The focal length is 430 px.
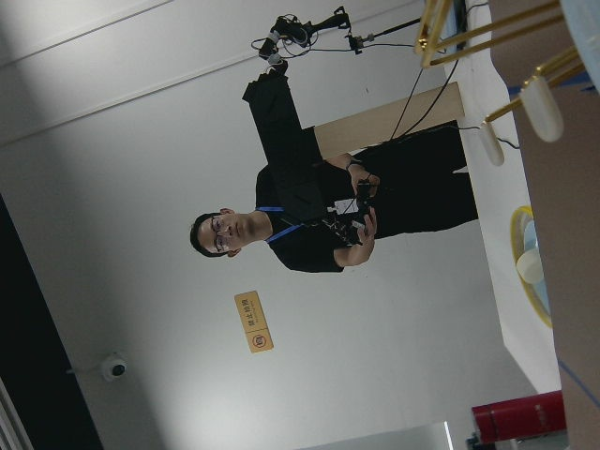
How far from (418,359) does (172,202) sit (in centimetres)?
180.4

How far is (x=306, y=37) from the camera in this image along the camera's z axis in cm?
125.0

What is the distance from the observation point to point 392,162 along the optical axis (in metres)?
1.691

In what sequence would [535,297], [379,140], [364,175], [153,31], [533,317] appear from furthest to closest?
[153,31] → [364,175] → [379,140] → [533,317] → [535,297]

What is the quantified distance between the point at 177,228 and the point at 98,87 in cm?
92.8

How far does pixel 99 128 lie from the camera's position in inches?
101.23

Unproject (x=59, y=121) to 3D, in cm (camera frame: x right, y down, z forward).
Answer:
(-142.7, -62.6, 257.7)

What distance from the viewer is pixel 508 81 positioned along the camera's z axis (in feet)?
1.843

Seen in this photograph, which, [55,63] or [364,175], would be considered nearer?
[364,175]

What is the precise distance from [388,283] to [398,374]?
606 millimetres

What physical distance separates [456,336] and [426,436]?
28.29 inches

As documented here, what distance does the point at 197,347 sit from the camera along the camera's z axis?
9.166 feet

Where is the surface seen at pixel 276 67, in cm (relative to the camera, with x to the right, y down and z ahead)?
(-6.6, -44.3, 120.7)

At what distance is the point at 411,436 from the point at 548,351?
2131mm

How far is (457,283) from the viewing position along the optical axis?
2635mm

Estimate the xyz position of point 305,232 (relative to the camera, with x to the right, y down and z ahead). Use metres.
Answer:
(0.021, 0.025, 1.764)

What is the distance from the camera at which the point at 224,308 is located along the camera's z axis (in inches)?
107.63

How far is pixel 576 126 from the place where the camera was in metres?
0.438

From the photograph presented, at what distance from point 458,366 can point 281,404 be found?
3.794ft

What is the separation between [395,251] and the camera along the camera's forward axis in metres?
2.619

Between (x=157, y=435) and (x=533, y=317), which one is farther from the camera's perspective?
(x=157, y=435)

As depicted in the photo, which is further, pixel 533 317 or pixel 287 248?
pixel 287 248

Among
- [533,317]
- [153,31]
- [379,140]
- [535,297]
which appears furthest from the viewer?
[153,31]
